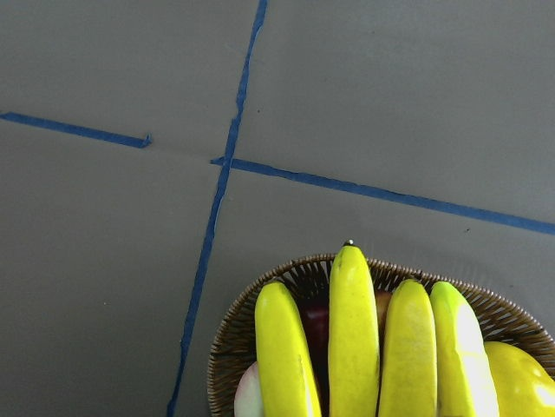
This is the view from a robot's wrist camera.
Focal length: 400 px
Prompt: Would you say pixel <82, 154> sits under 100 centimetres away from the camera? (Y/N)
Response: Y

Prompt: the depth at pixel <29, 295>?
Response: 43.6 centimetres, roughly.

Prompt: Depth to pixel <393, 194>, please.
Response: I'd estimate 39.0 centimetres.

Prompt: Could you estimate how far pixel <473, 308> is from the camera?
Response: Close to 35.1 centimetres.

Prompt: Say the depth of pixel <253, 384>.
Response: About 33.2 centimetres from the camera.

